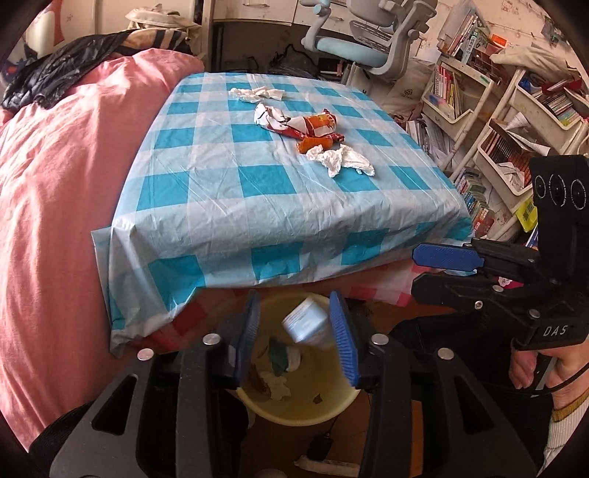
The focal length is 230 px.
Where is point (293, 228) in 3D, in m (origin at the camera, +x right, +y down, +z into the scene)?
(0.000, -0.010, 0.219)

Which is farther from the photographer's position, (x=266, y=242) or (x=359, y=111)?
(x=359, y=111)

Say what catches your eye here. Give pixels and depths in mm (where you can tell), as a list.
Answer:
- dark green scrap [278, 359]: 472 mm
- black jacket [48, 79]
- pink duvet [55, 221]
- small pale-blue-and-white pack [307, 324]
- yellow bin [306, 408]: 321 mm
- blue-checked plastic tablecloth [228, 206]: 206 mm

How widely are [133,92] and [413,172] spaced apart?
1.727 ft

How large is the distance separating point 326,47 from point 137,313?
973 mm

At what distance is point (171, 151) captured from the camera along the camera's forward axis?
24.5cm

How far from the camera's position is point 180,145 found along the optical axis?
255 mm

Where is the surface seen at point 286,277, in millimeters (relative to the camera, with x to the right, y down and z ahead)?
(-7, 45, 263)

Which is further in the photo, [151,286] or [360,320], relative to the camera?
[151,286]

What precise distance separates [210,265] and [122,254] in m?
0.09

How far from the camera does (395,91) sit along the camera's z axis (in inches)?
32.47

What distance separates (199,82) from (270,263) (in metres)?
0.46

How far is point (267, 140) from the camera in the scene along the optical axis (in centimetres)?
29.0

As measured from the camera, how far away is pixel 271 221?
0.21 metres

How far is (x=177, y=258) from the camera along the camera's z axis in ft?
0.67

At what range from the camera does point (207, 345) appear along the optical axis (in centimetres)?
7.3

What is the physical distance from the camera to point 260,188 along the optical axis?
0.23 metres

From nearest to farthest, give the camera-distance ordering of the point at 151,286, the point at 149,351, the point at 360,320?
the point at 149,351 → the point at 360,320 → the point at 151,286
